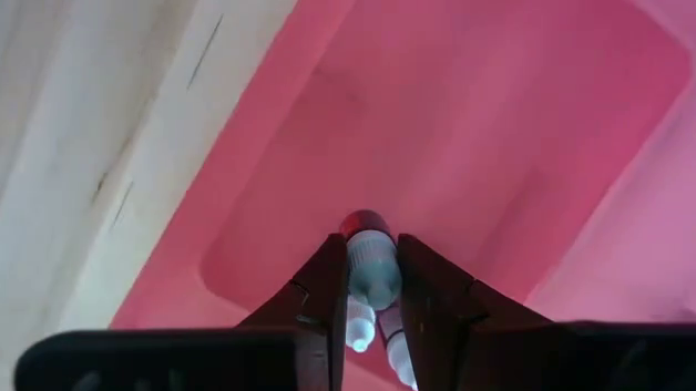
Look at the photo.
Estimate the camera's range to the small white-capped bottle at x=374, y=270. Roughly 9.4 cm
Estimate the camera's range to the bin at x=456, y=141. Roughly 17.9 cm
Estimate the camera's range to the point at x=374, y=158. Roughly 17.7 cm
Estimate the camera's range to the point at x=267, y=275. Roughly 18.5 cm
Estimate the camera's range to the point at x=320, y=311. Roughly 6.3 cm
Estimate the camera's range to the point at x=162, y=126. Roughly 16.4 cm
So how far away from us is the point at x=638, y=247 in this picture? Roughly 20.3 cm
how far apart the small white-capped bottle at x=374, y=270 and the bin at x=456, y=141 Roughly 10.7 cm
